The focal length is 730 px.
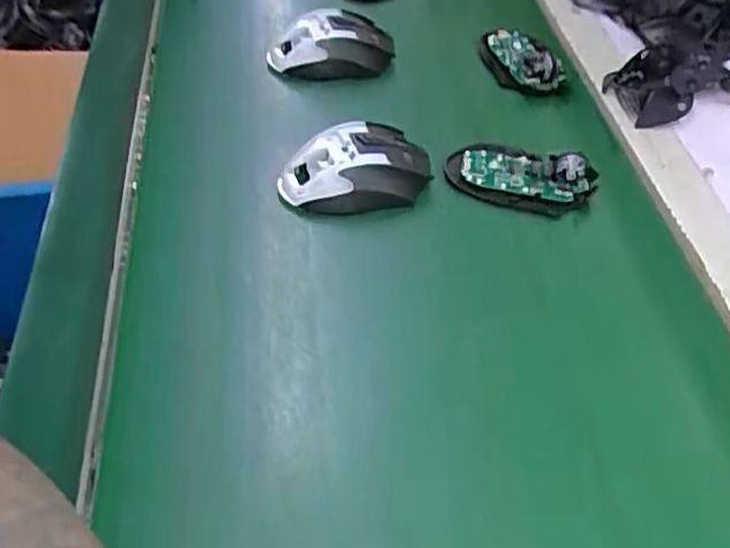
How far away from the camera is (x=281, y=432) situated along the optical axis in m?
0.417

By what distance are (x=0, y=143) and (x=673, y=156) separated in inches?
31.46

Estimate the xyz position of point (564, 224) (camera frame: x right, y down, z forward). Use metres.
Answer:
(0.152, -0.037, 0.556)

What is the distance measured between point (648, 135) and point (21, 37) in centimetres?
89.1

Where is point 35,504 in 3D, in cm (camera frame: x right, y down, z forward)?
(-13.5, 9.4, 30.1)

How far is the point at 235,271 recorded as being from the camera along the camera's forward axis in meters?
0.503

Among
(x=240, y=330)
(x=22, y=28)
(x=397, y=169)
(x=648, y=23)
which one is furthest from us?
(x=22, y=28)

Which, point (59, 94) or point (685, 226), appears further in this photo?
point (59, 94)

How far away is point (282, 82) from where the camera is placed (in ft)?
2.228

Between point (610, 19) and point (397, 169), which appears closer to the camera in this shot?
point (397, 169)

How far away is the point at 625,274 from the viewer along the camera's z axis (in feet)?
1.782

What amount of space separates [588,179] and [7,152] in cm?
74.0

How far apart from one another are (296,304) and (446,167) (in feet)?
0.619

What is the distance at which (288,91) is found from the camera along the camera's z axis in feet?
2.243

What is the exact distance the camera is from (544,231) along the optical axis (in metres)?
0.549

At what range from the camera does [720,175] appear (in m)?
0.611

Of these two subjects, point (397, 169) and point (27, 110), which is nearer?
point (397, 169)

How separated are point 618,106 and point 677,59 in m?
0.095

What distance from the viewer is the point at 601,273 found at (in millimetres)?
546

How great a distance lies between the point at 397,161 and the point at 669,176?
0.795 feet

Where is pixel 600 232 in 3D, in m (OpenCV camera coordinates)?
(0.179, -0.031, 0.554)

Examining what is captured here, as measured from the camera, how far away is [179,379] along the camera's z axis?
0.464 m

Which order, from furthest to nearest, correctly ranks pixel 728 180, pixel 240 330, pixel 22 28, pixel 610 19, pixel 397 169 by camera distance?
pixel 22 28
pixel 610 19
pixel 728 180
pixel 397 169
pixel 240 330
